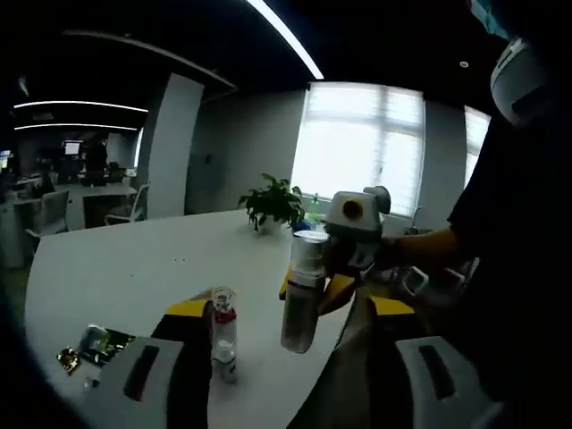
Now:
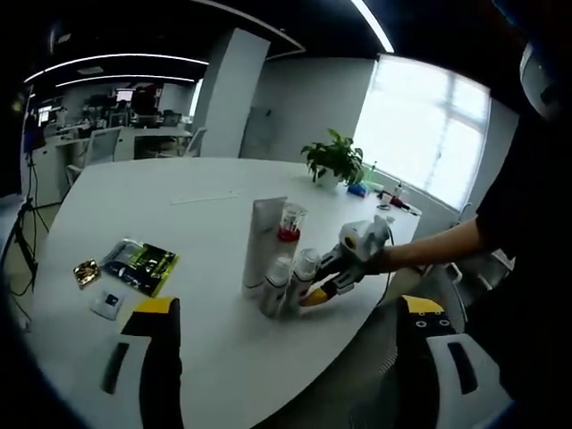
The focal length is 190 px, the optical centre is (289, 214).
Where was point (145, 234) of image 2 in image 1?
[107, 317]
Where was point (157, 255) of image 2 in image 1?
[122, 339]
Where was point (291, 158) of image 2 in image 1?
[234, 205]
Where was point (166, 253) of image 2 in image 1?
[129, 337]
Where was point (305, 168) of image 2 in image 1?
[246, 217]
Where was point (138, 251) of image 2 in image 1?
[105, 337]
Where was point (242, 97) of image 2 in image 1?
[181, 146]
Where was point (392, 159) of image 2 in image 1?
[334, 185]
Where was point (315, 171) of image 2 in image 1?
[256, 219]
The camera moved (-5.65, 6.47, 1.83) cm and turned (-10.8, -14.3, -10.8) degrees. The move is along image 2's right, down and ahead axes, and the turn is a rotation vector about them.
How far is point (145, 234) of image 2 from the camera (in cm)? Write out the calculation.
Same point in image 1: (107, 317)
Lens distortion: too large to triangulate
Depth by eye: about 35.0 cm
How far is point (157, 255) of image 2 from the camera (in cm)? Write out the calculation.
Same point in image 1: (122, 339)
Lens distortion: too large to triangulate
Depth by eye: about 31.2 cm
